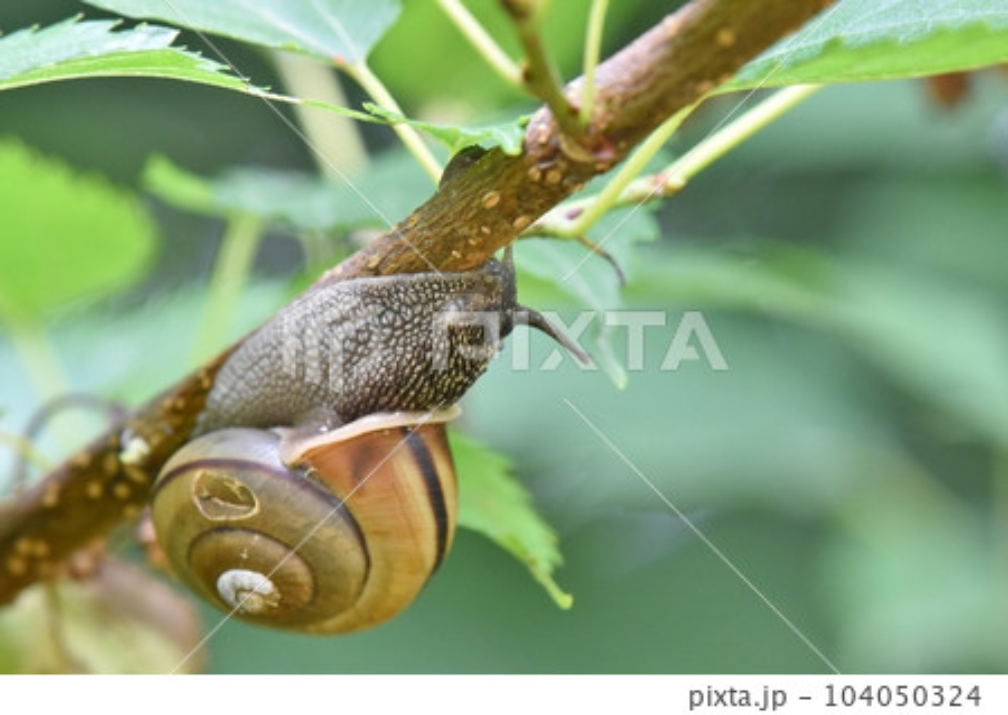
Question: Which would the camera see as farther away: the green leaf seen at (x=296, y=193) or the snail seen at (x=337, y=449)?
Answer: The green leaf.

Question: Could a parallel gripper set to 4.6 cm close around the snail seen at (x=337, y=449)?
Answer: Yes.

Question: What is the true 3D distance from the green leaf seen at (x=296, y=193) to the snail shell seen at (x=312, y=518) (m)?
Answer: 0.091 m.

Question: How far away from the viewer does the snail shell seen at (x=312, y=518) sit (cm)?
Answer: 19.5 cm.

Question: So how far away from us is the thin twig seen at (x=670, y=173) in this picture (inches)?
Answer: 7.8 in.

